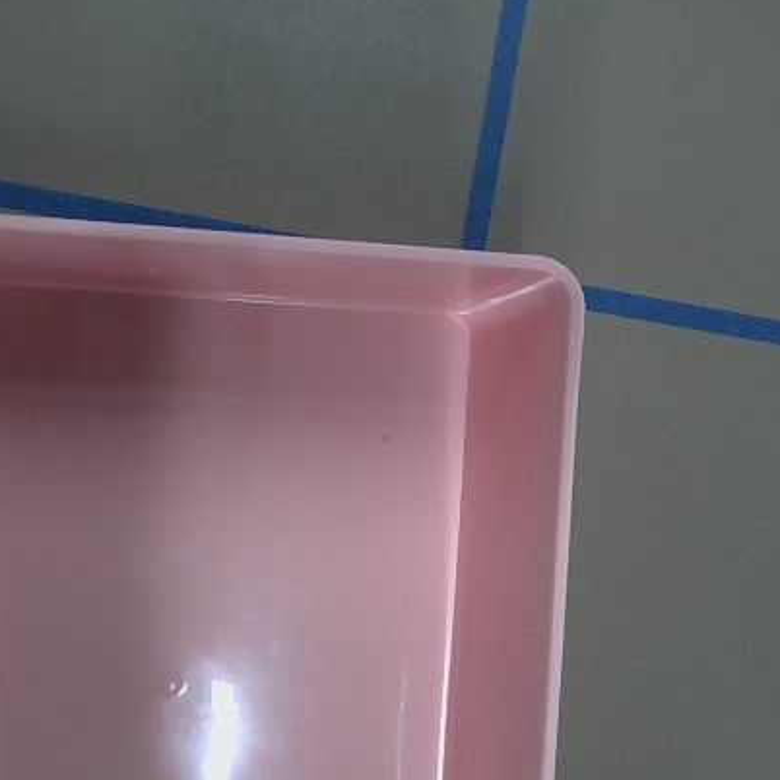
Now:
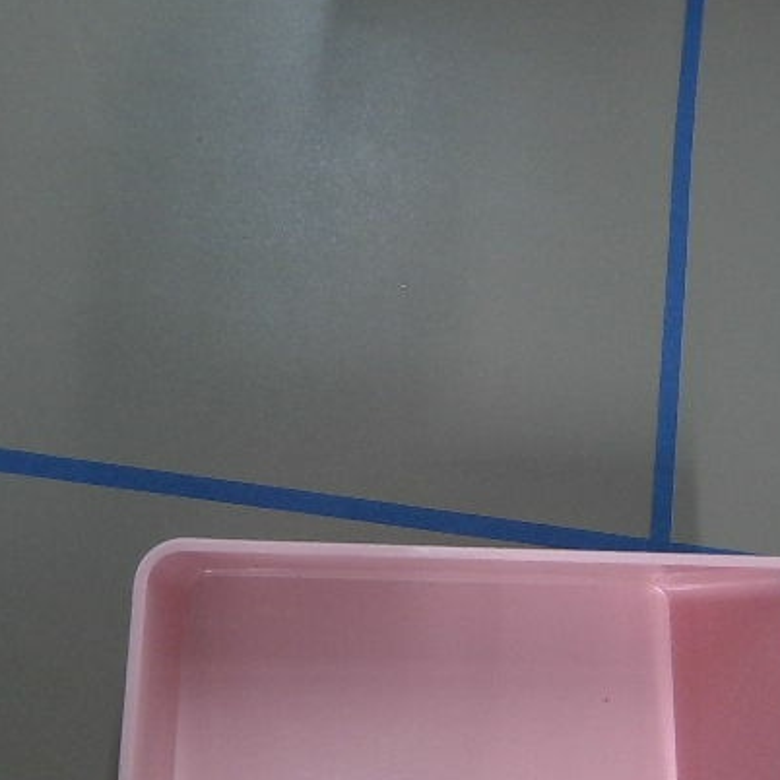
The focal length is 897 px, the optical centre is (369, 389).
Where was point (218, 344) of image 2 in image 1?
out of view
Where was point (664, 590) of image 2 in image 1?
[462, 319]
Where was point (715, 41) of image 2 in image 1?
out of view
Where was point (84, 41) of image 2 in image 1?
out of view
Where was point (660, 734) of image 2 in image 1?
[446, 478]
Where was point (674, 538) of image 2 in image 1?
hidden
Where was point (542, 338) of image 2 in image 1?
[344, 9]
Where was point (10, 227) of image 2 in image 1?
out of view
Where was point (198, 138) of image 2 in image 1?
out of view
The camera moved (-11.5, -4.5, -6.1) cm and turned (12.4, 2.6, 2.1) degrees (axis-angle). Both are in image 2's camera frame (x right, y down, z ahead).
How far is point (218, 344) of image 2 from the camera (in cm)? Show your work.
Match in image 1: out of view, so can't triangulate
Depth by eye ≈ 41.6 cm
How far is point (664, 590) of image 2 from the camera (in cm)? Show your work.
Match in image 1: (462, 319)
Lens distortion: small
With the camera's turn undone = (462, 319) rotated by (-12.4, -2.6, -2.1) degrees = (422, 511)
Shift in x = 422 − 664 = -242 px
Pixels from centre = 422 − 369 = 53 px
Depth = (focal length × move right − pixels from centre × move ahead) ÷ shift = (897 × (-11.5) − 53 × (-6.1)) ÷ (-242) = (-10315.5 − (-323.3)) ÷ (-242) = -9992.2 ÷ (-242) = 41.3 cm
